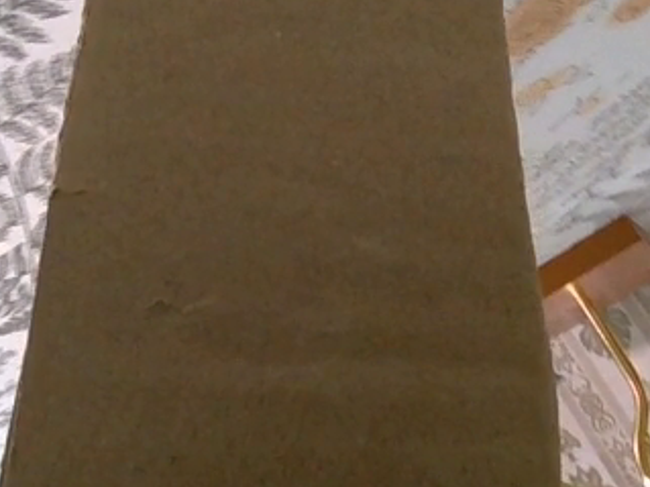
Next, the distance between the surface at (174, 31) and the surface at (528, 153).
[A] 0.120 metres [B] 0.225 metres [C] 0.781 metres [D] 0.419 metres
B

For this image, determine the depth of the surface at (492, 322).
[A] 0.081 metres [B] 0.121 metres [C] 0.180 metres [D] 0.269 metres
A

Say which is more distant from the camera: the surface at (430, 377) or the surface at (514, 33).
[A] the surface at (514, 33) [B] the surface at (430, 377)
A

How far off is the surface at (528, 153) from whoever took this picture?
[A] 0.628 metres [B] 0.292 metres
B

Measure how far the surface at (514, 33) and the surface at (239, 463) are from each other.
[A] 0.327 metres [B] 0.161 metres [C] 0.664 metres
B

